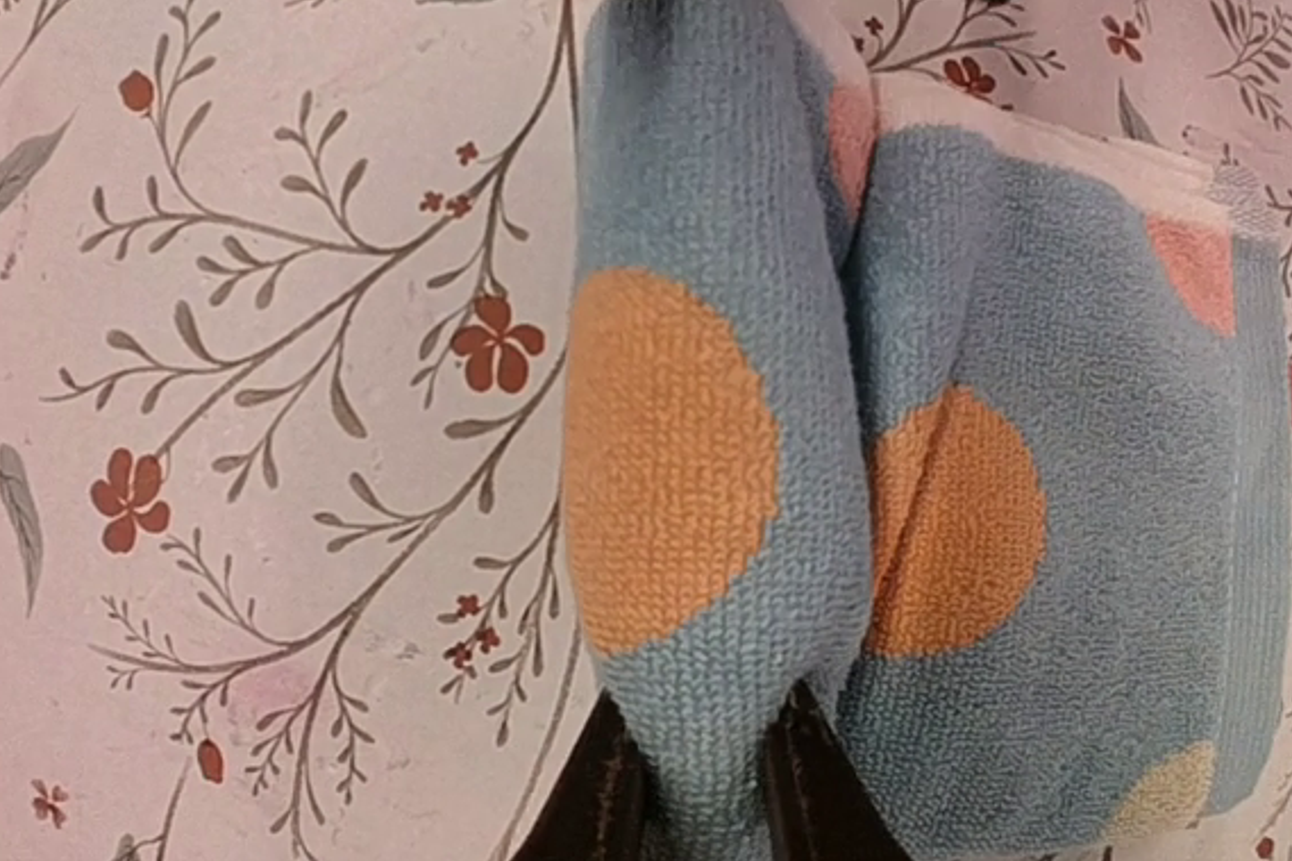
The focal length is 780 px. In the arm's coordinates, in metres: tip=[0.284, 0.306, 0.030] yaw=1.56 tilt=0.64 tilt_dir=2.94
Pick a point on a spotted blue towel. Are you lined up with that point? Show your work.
Spotted blue towel: pixel (927, 378)
Where the gripper would land if lowered straight down: (683, 667)
Gap right in the image ≈ 0.035 m
Gap up in the image ≈ 0.045 m
Image right, in the arm's axes = (cos(yaw), sin(yaw)) = (cos(1.56), sin(1.56)) = (0.011, 1.000)
Image up, in the arm's axes = (-sin(yaw), cos(yaw)) = (-1.000, 0.011)
Move = gap right · image right + gap up · image up = 0.035 · (0.011, 1.000) + 0.045 · (-1.000, 0.011) = (-0.045, 0.035) m
New position = tip + move = (0.284, 0.306) + (-0.045, 0.035) = (0.239, 0.341) m
Length of the move = √((-0.045)² + 0.035²) = 0.057 m
Lined up (within 0.02 m)? 0.057 ≥ 0.02, so no
